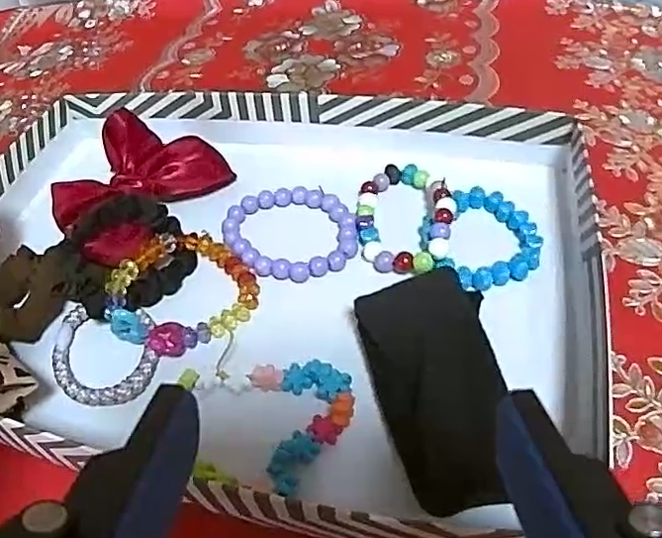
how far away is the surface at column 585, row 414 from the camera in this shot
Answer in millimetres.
206 mm
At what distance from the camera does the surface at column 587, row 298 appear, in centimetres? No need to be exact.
24 cm
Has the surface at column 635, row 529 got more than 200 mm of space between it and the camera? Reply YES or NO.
NO
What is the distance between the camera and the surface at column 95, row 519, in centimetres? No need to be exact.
8 cm
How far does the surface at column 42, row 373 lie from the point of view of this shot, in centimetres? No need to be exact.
26 cm
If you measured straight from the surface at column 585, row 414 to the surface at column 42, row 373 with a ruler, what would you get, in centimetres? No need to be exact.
24 cm
